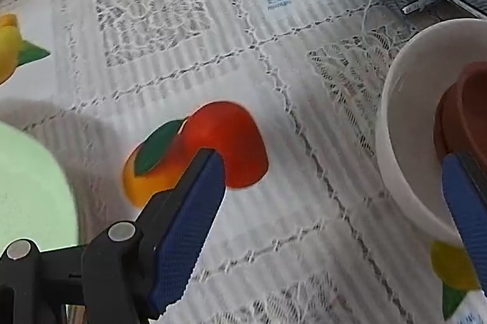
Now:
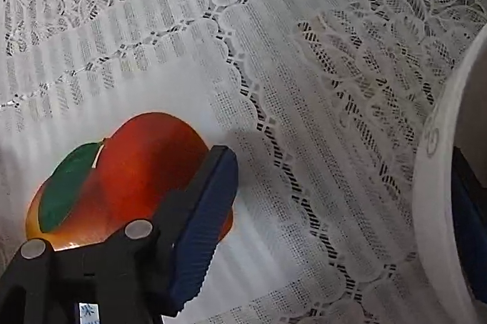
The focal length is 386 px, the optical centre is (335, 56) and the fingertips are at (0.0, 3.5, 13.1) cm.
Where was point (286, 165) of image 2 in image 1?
[302, 133]
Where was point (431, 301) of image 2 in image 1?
[397, 225]
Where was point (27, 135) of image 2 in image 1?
[125, 116]
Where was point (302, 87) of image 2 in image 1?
[312, 88]
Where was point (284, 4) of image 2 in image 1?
[300, 41]
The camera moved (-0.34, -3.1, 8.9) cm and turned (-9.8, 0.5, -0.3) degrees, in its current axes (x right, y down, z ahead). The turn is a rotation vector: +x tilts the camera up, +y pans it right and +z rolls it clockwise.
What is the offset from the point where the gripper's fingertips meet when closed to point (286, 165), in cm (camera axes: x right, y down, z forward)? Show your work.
In image 1: (302, 133)
Lens distortion: small
With the camera's turn undone = (302, 133) rotated by (9.8, -0.5, 0.3) degrees = (299, 66)
Disparity in y = 66 - 165 = -99 px
Pixels from centre = 66 - 56 = 10 px
Depth = (focal length * move down - pixels from centre * move ahead) / disparity = (386 * (-3.1) - 10 * 8.9) / (-99) = (-1196.6 - 89) / (-99) = -1285.6 / (-99) = 13.0 cm
Right of the camera = (x - centre x) * depth / focal length = (286 - 335) * 13.0 / 386 = -1.7 cm
Down from the camera = (y - centre y) * depth / focal length = (165 - 56) * 13.0 / 386 = 3.7 cm
Offset = (right, down, depth) - fingertips = (-1.7, 3.7, 13.0) - (0.0, 3.5, 13.1) = (-1.7, 0.2, -0.1) cm
Between the fingers? yes
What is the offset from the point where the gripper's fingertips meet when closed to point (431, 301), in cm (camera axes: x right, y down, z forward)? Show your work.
In image 1: (397, 225)
Lens distortion: too large to triangulate
Estimated depth ≈ 11.5 cm
Right of the camera ≈ 3.5 cm
Down from the camera ≈ 8.8 cm
Offset = (right, down, depth) - fingertips = (3.5, 8.8, 11.5) - (0.0, 3.5, 13.1) = (3.5, 5.3, -1.6) cm
Between the fingers? no
